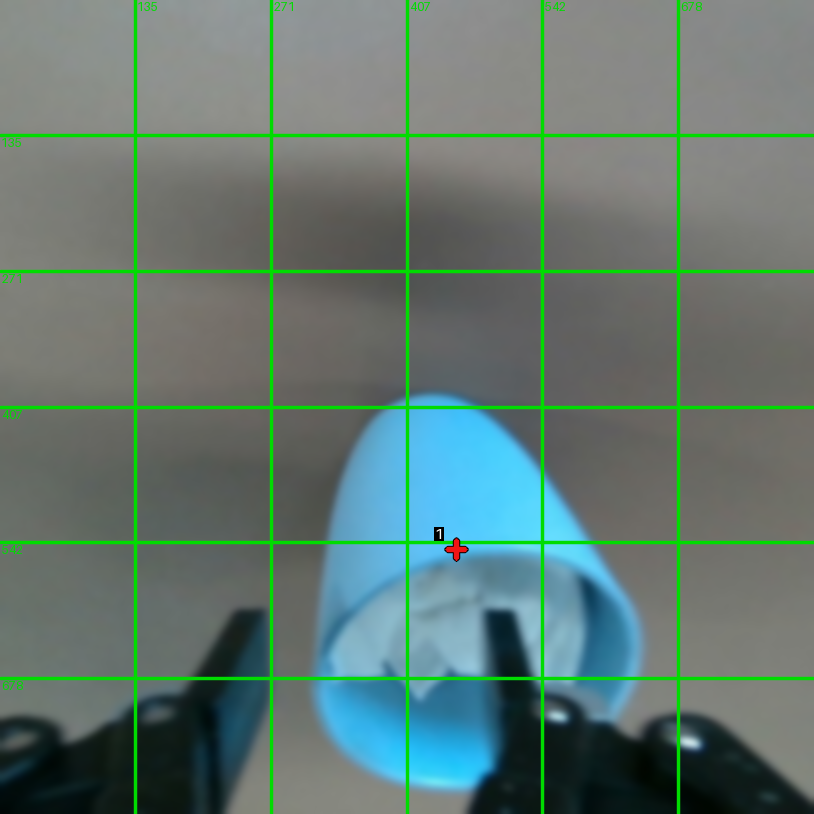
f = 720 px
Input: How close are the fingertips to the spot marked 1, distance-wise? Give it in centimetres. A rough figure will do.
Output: Approximately 3 centimetres
